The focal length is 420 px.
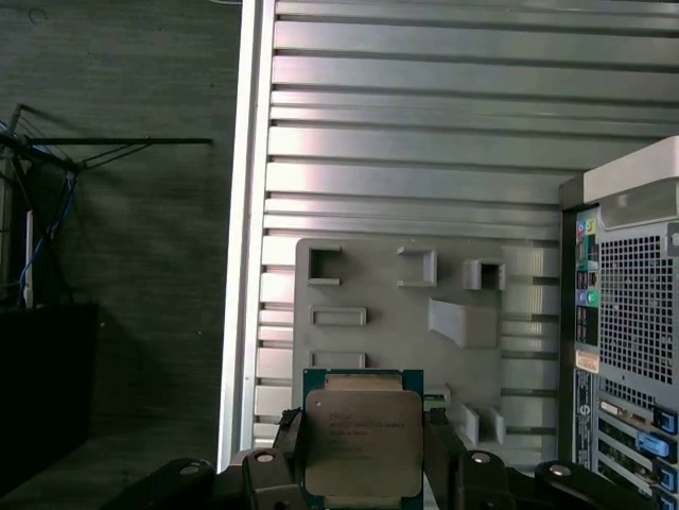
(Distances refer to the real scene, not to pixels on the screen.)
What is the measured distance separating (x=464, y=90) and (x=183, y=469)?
18.24 inches

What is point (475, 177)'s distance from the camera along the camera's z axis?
455 mm

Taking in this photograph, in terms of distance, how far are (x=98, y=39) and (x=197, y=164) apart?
0.525 metres

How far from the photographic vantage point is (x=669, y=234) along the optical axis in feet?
0.974

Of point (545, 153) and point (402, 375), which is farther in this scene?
point (545, 153)

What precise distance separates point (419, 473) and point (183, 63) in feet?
4.806

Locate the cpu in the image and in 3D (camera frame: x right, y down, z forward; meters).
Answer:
(363, 438), at (0.009, 0.065, 0.153)

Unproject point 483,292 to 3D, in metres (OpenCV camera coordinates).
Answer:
(0.154, 0.035, 0.443)

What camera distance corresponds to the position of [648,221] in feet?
1.079

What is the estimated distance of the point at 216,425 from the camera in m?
1.258

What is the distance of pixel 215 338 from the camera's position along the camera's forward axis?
1275 mm

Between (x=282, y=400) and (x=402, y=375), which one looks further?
(x=282, y=400)

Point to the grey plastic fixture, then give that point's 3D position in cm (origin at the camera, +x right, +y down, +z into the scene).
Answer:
[403,308], at (6.9, 5.1, 44.1)

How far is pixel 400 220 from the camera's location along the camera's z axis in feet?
1.491

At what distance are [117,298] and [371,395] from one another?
132.3 cm

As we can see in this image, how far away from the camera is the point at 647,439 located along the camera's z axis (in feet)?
1.040

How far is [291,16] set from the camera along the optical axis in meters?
0.468

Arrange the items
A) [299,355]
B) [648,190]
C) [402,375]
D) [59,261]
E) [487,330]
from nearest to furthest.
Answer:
[402,375], [487,330], [648,190], [299,355], [59,261]

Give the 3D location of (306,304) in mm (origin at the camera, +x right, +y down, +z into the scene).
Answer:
(-33, 47, 441)
